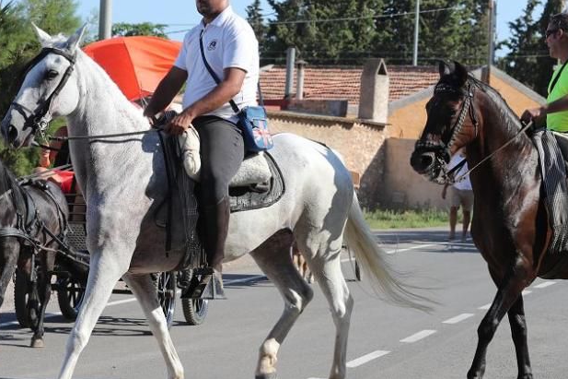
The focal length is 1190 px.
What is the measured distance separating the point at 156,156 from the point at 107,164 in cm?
36

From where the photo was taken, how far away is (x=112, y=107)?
7.83m

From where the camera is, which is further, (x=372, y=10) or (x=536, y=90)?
(x=372, y=10)

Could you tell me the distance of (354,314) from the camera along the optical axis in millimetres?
14126

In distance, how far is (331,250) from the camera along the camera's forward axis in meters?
8.73

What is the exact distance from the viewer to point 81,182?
7.84 meters

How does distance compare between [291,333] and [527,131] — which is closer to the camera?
[527,131]

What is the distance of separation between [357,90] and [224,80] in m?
46.2

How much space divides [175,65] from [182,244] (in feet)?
4.55

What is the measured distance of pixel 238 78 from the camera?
783 centimetres

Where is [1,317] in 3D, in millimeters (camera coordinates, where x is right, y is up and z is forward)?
(-3203, -1451, 13394)

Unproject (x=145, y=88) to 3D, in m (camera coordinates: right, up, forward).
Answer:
(-1.83, 1.34, 15.78)

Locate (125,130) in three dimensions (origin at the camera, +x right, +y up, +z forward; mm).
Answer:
(-1045, 389, 7843)

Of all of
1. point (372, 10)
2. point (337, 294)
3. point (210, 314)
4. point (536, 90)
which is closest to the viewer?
point (337, 294)

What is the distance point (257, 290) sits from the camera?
664 inches

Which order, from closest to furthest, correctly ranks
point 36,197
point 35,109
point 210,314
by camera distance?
1. point 35,109
2. point 36,197
3. point 210,314

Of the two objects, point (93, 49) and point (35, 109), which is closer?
point (35, 109)

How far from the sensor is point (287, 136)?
8886 mm

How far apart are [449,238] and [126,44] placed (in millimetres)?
13986

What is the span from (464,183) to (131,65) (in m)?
9.56

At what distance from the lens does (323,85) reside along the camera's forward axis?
5531cm

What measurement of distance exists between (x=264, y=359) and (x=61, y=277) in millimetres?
4655

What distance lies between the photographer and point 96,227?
753 centimetres
